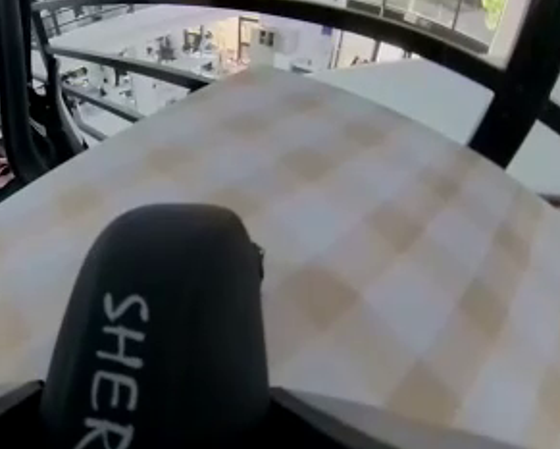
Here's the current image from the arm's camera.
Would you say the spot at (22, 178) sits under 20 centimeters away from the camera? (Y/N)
N
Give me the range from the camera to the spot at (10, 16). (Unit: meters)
around 0.235 meters
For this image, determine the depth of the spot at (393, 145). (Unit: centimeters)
around 25.5 centimeters
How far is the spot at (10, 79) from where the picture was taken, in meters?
around 0.291 meters
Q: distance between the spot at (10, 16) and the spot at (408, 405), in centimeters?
around 57.3 centimeters
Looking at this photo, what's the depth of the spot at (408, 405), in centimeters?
around 14.7 centimeters
